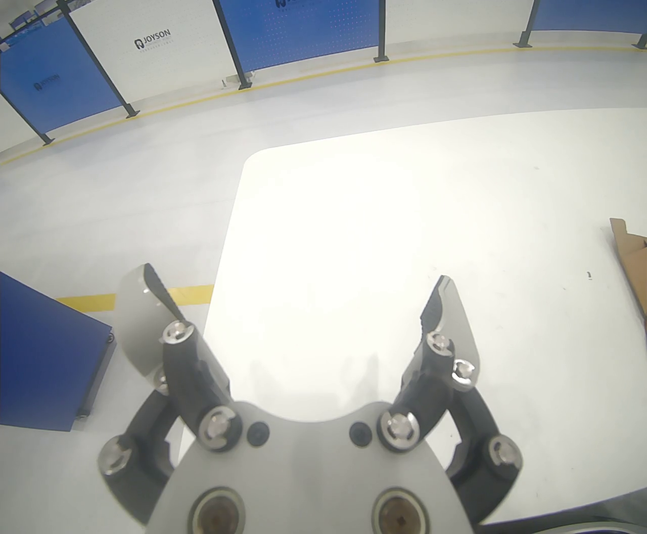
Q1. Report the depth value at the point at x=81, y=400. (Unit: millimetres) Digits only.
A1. 936

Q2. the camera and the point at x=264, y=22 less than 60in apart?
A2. No.

